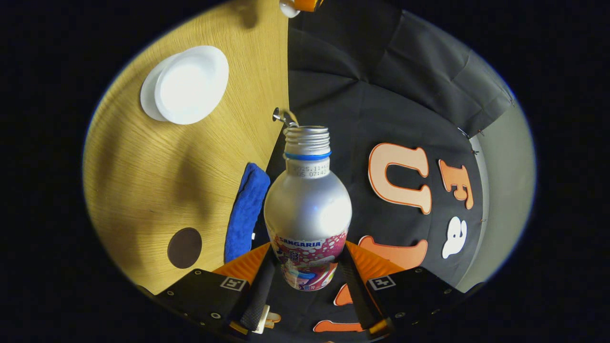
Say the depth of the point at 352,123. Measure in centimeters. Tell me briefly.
I'd estimate 48.1 centimeters.

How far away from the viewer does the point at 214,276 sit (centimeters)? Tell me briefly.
The depth is 6.2 centimeters.

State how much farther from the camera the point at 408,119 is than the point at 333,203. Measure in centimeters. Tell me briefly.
Roughly 37.2 centimeters farther from the camera.

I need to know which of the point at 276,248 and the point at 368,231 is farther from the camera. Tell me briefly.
The point at 368,231.

